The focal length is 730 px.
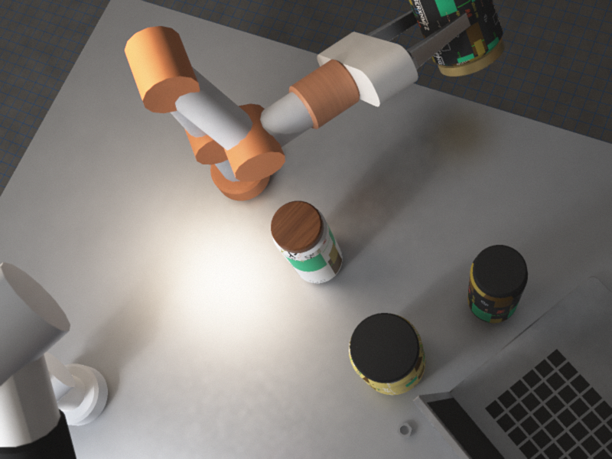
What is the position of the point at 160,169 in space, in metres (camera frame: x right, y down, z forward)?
(-0.210, -0.086, 1.055)

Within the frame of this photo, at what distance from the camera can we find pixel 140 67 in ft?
2.38

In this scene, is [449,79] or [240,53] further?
[449,79]

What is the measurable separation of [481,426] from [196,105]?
1.609 ft

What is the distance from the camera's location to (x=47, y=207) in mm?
1070

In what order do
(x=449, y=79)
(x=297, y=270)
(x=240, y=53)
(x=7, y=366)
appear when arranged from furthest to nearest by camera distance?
(x=449, y=79)
(x=240, y=53)
(x=297, y=270)
(x=7, y=366)

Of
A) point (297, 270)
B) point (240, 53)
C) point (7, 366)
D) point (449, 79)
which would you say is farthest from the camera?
point (449, 79)

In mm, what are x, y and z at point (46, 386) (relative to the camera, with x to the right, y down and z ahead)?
(-165, 100, 466)

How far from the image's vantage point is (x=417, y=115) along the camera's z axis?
100.6 centimetres

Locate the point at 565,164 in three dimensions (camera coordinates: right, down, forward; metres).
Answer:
(0.336, -0.085, 0.947)

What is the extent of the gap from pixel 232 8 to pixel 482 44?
1.39 m

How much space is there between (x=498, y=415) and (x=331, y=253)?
0.27 meters

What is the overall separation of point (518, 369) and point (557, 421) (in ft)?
0.23

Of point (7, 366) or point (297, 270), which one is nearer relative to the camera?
point (7, 366)

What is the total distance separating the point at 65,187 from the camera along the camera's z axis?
3.528 ft

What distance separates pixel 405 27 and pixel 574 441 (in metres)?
0.53

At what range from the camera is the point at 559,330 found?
875 millimetres

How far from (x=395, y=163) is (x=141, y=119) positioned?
38.3cm

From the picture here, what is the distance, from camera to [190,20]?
1.12 meters

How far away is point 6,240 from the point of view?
106.6 cm

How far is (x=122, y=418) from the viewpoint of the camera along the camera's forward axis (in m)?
0.95

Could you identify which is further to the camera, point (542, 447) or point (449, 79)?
point (449, 79)

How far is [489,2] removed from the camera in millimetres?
830
